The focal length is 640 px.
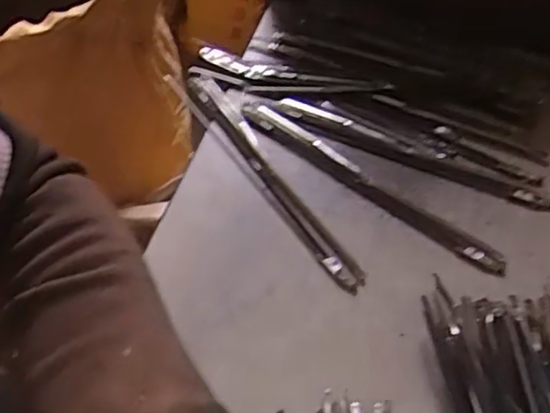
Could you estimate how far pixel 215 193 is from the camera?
389mm

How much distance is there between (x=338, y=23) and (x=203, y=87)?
118mm

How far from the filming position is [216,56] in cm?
45.6

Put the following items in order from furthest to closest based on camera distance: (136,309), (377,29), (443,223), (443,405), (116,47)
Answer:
1. (116,47)
2. (377,29)
3. (443,223)
4. (443,405)
5. (136,309)

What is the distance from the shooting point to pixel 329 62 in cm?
45.8

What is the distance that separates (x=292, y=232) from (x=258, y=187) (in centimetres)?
4.0

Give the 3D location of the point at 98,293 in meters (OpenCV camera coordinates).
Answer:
(-0.064, 0.032, 0.231)

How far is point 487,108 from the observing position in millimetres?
432

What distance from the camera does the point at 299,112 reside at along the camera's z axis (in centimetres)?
43.0

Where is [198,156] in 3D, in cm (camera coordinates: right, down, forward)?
(-4.9, -3.2, 40.5)

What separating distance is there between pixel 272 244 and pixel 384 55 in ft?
0.581

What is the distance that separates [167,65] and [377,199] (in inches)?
17.04

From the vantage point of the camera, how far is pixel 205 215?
37.8 cm

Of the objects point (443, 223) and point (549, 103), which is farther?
point (549, 103)

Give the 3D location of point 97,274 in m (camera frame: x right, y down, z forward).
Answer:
(-0.066, 0.025, 0.237)

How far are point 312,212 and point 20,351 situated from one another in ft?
0.647

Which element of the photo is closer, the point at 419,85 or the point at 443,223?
the point at 443,223

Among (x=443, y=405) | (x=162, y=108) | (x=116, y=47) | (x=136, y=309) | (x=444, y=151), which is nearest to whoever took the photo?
(x=136, y=309)

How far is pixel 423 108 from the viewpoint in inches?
17.10

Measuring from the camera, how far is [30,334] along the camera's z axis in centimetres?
22.7

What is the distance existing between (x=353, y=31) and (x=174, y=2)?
3.543ft

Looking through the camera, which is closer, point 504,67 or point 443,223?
point 443,223

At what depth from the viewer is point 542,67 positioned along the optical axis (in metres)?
0.455
